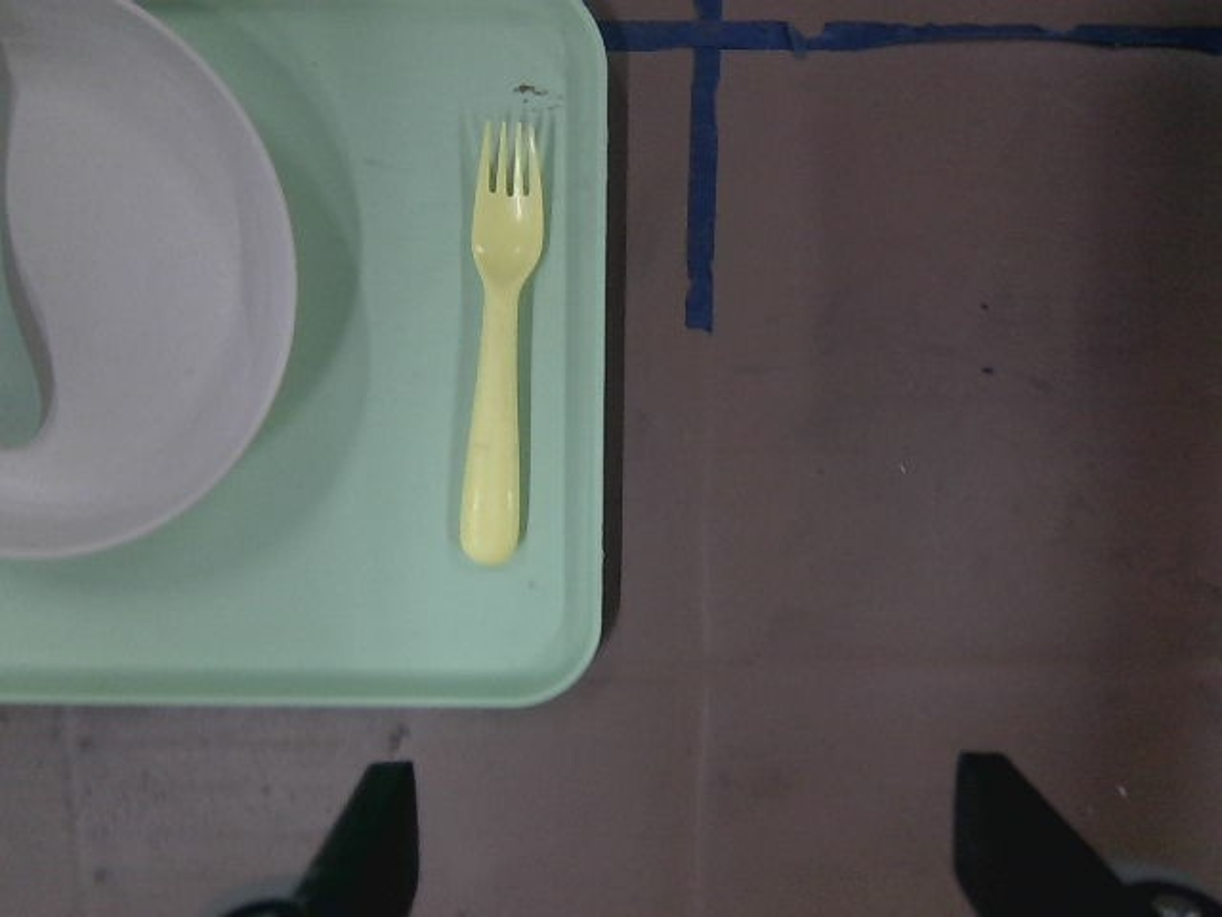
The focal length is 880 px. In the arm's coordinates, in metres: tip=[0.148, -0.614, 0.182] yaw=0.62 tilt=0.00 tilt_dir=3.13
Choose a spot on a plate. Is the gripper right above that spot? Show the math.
Plate: at (146, 218)
Where the gripper would land: (650, 568)
Gap right in the image ≈ -0.180 m
Gap up in the image ≈ 0.133 m
Image right, in the arm's axes = (cos(yaw), sin(yaw)) = (cos(0.62), sin(0.62)) = (0.814, 0.581)
Image up, in the arm's axes = (-sin(yaw), cos(yaw)) = (-0.581, 0.814)
Move = gap right × image right + gap up × image up = -0.180 × (0.814, 0.581) + 0.133 × (-0.581, 0.814) = (-0.224, 0.004) m
Goal = tip + move = (0.148, -0.614) + (-0.224, 0.004) = (-0.076, -0.610) m
Distance to move = √((-0.224)² + 0.004²) = 0.224 m
Lined up (within 0.02 m)? 0.224 ≥ 0.02, so no
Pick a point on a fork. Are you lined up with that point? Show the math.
Fork: at (506, 224)
Where the gripper would land: (650, 568)
Gap right in the image ≈ -0.049 m
Gap up in the image ≈ 0.129 m
Image right, in the arm's axes = (cos(yaw), sin(yaw)) = (cos(0.62), sin(0.62)) = (0.814, 0.581)
Image up, in the arm's axes = (-sin(yaw), cos(yaw)) = (-0.581, 0.814)
Move = gap right × image right + gap up × image up = -0.049 × (0.814, 0.581) + 0.129 × (-0.581, 0.814) = (-0.115, 0.077) m
Goal = tip + move = (0.148, -0.614) + (-0.115, 0.077) = (0.033, -0.537) m
Distance to move = √((-0.115)² + 0.077²) = 0.138 m
Lined up (within 0.02 m)? 0.138 ≥ 0.02, so no
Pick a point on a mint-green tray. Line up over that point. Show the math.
Mint-green tray: at (316, 583)
Where the gripper would land: (650, 568)
Gap right in the image ≈ -0.128 m
Gap up in the image ≈ -0.003 m
Image right, in the arm's axes = (cos(yaw), sin(yaw)) = (cos(0.62), sin(0.62)) = (0.814, 0.581)
Image up, in the arm's axes = (-sin(yaw), cos(yaw)) = (-0.581, 0.814)
Move = gap right × image right + gap up × image up = -0.128 × (0.814, 0.581) + (-0.003) × (-0.581, 0.814) = (-0.102, -0.077) m
Goal = tip + move = (0.148, -0.614) + (-0.102, -0.077) = (0.046, -0.691) m
Distance to move = √((-0.102)² + (-0.077)²) = 0.128 m
Lined up before moving (within 0.02 m)? 0.128 ≥ 0.02, so no
